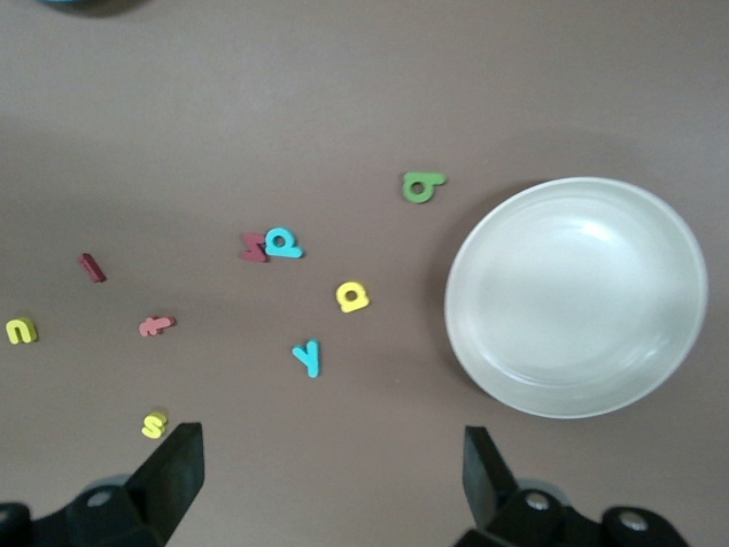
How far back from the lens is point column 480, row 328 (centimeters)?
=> I'd estimate 38.1 cm.
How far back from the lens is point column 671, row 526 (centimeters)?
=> I'd estimate 9.5 cm.
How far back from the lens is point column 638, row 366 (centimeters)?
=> I'd estimate 36.5 cm.
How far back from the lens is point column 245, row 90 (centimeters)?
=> I'd estimate 37.1 cm.
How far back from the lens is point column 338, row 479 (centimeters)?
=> I'd estimate 43.6 cm.
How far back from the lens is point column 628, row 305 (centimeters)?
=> I'd estimate 36.4 cm.
